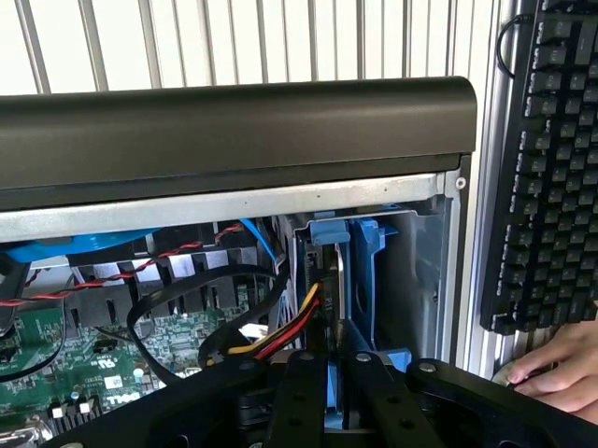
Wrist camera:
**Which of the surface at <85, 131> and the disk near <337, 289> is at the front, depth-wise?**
The surface at <85, 131>.

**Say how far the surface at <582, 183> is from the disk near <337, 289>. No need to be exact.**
30 centimeters.

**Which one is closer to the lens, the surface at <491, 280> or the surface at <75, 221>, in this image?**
The surface at <75, 221>.

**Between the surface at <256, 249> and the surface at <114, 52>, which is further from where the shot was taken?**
The surface at <114, 52>.

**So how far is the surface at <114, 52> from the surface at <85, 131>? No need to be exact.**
19 centimeters.

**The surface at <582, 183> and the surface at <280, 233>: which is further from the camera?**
The surface at <582, 183>.

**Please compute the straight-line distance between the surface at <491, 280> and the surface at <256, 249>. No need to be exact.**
27 centimeters.

